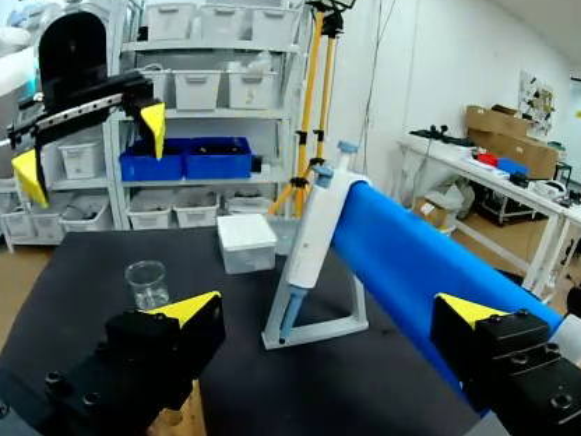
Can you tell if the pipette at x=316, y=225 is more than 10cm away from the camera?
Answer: Yes.
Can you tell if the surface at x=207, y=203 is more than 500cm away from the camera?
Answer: No.
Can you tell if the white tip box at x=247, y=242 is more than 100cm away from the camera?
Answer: No.
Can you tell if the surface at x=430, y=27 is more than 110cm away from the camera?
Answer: Yes.
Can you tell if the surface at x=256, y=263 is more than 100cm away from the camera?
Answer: No.
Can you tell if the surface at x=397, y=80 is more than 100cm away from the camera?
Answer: Yes.
